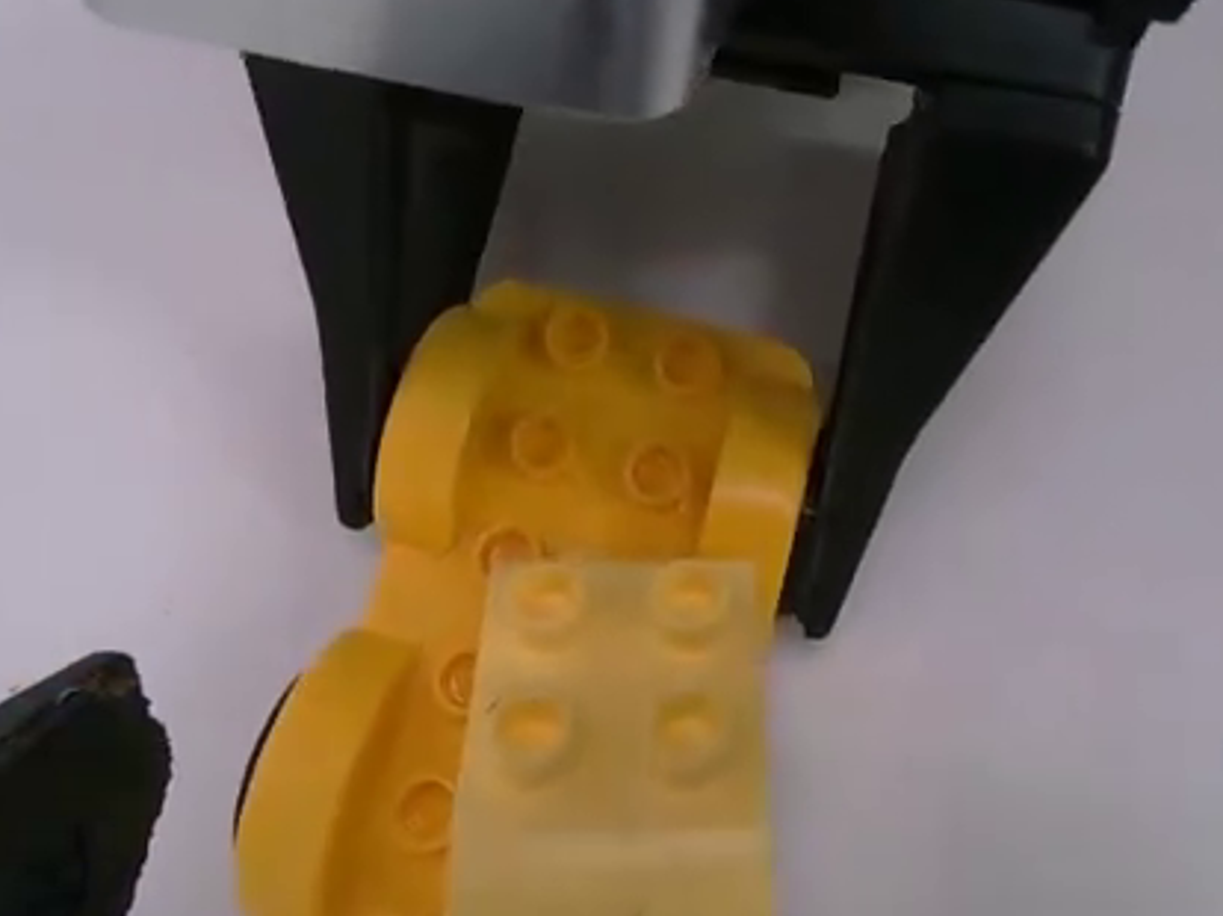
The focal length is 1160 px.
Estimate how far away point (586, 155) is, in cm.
20.0
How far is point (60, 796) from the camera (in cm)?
8.1
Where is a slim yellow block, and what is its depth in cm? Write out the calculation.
Pixel: (610, 884)
Edge pixels: (462, 783), (763, 783)
Apparent span = 763 - 462 = 301 px
Real span: about 3.2 cm
Distance from the camera = focal length * real span / apparent span = 1160 * 3.2 / 301 = 12.3 cm
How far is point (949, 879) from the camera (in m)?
0.155
